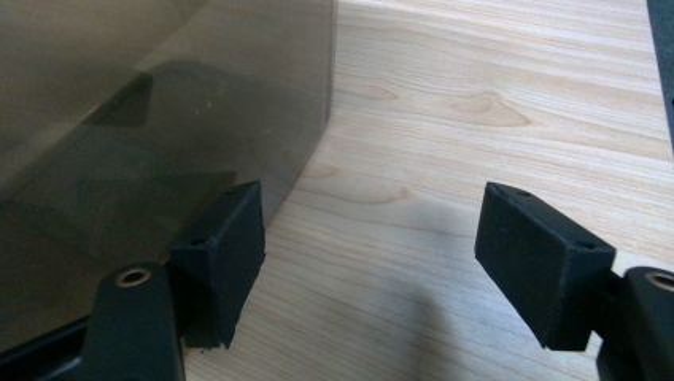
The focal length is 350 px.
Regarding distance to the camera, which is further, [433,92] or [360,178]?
[433,92]

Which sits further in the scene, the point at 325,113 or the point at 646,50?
the point at 646,50

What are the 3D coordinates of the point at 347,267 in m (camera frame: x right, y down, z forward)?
(0.004, 0.030, 0.133)

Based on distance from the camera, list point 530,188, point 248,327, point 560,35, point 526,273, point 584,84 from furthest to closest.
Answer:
point 560,35 > point 584,84 > point 530,188 > point 248,327 > point 526,273

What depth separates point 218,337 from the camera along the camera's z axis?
0.07 metres

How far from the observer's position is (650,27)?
210mm

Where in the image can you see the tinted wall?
(161,103)

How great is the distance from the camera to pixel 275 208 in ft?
0.49

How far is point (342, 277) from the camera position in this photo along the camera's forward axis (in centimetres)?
13.1

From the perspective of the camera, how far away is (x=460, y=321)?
0.12 meters

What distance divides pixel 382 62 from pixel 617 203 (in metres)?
0.14

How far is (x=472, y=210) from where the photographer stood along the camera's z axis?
0.476 feet

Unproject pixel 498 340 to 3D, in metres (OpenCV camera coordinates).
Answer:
(0.055, 0.051, 0.116)

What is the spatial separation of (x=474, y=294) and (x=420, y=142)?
75mm

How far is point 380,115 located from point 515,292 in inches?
4.61

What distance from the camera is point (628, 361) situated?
6.0 centimetres

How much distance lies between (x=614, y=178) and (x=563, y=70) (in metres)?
0.07

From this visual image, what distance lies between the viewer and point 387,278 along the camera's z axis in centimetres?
13.0
